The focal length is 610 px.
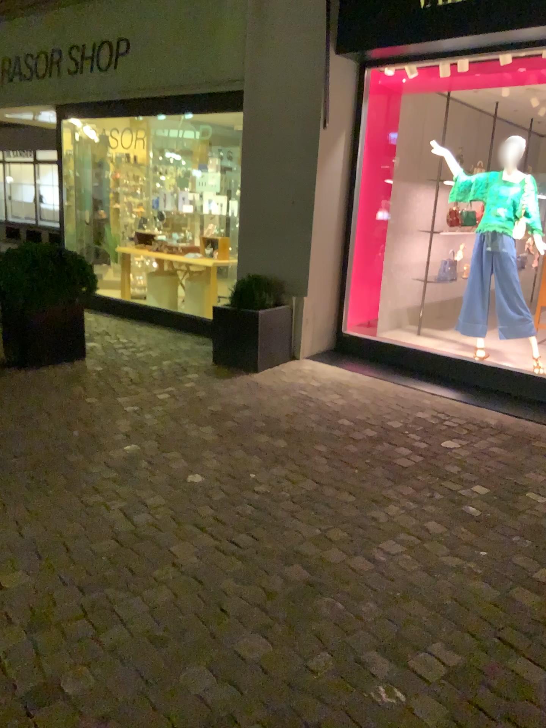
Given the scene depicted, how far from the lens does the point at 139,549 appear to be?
2.48 m

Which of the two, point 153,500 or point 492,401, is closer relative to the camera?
point 153,500

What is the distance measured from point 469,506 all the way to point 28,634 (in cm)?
199

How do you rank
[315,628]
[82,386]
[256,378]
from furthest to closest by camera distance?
1. [256,378]
2. [82,386]
3. [315,628]

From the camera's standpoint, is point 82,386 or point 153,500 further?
point 82,386

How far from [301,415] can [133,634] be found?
2252 mm

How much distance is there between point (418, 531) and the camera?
2.68m

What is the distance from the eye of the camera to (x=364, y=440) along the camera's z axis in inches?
146

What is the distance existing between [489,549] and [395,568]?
1.49ft

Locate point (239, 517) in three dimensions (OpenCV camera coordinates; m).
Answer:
(-0.15, 0.73, 2.76)

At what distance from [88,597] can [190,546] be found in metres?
0.48

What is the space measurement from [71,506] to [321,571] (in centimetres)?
120

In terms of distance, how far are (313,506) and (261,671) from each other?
1.08 meters

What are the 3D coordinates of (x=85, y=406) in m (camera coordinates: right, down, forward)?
(-1.24, 0.34, 4.05)

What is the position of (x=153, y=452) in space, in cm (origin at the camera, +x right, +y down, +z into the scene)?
(-66, 54, 340)

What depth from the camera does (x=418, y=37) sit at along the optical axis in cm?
437

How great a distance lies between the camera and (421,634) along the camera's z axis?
6.72ft

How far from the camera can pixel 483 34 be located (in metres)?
4.13

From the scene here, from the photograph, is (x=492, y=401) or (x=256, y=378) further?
(x=256, y=378)

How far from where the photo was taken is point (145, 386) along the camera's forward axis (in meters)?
4.49

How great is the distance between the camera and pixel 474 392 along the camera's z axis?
15.6 ft

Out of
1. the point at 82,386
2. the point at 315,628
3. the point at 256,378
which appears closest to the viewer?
the point at 315,628

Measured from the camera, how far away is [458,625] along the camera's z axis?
2096 millimetres
